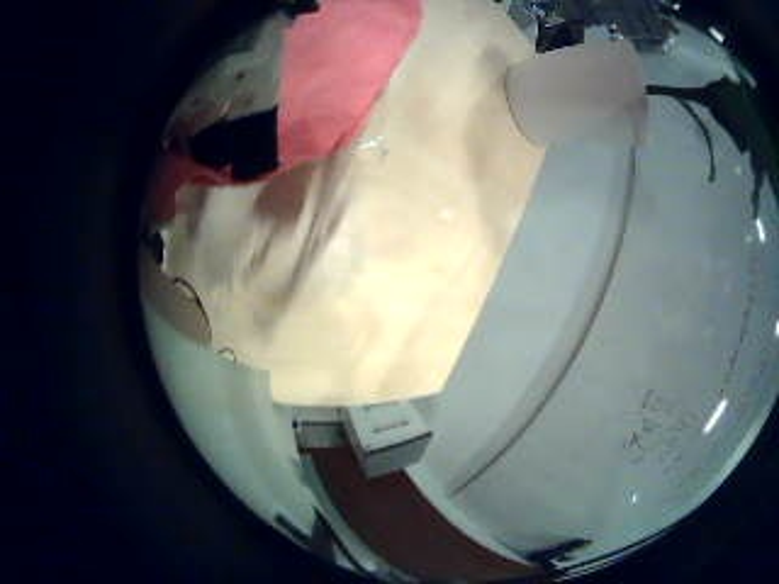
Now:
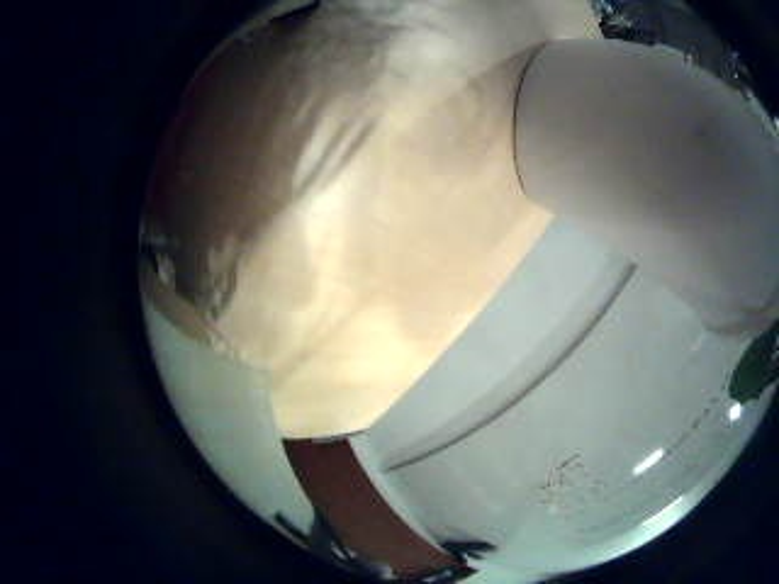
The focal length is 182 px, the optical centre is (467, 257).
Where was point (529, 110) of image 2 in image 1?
[512, 94]
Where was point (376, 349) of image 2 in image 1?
[465, 220]
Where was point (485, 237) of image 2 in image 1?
[510, 153]
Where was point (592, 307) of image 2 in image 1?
[609, 247]
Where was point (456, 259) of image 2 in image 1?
[500, 162]
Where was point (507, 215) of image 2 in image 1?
[517, 144]
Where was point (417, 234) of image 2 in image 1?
[483, 141]
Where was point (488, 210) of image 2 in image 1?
[508, 138]
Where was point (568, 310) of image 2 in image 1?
[590, 256]
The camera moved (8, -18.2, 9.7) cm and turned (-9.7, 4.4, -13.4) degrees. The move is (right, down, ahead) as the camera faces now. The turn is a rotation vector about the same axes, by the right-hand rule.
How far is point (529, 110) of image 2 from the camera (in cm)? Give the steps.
Same point in image 1: (512, 94)
Lens distortion: too large to triangulate
Depth ≈ 9.0 cm
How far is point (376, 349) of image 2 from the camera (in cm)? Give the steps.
Same point in image 1: (465, 220)
Lens distortion: too large to triangulate
Depth ≈ 14.8 cm
